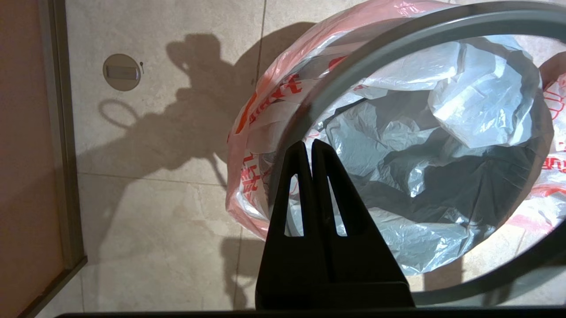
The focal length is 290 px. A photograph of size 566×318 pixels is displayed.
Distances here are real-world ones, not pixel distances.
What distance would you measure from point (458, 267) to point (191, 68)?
27.05 inches

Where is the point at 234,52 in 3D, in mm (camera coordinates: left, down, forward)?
(79, -194, 491)

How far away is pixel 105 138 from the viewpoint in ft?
1.678

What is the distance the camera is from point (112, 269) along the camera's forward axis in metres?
0.580

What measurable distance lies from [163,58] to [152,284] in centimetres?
45.0

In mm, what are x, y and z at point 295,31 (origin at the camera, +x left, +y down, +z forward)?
(-25, -225, 481)

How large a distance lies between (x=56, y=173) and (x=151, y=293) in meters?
0.303

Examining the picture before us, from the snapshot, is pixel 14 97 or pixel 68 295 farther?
pixel 68 295

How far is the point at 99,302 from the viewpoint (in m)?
0.597

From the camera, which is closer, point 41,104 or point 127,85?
point 41,104

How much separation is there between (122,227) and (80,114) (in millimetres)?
225

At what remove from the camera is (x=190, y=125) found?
0.514 metres

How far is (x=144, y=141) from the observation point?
51.7cm

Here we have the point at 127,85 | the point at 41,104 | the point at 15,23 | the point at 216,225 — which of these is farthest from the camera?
the point at 216,225

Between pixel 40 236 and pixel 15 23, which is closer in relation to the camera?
pixel 15 23

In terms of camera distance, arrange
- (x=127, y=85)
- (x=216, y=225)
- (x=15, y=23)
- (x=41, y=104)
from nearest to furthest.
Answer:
(x=15, y=23)
(x=41, y=104)
(x=127, y=85)
(x=216, y=225)

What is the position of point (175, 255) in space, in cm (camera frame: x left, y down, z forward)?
(21.2, 18.4, 57.8)

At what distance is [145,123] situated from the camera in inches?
20.03

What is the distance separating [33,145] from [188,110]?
9.04 inches

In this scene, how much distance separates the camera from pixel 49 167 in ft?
1.511

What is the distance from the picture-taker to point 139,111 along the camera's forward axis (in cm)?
50.3

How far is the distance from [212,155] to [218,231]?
0.154 meters

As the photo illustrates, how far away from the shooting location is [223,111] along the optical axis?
512 mm
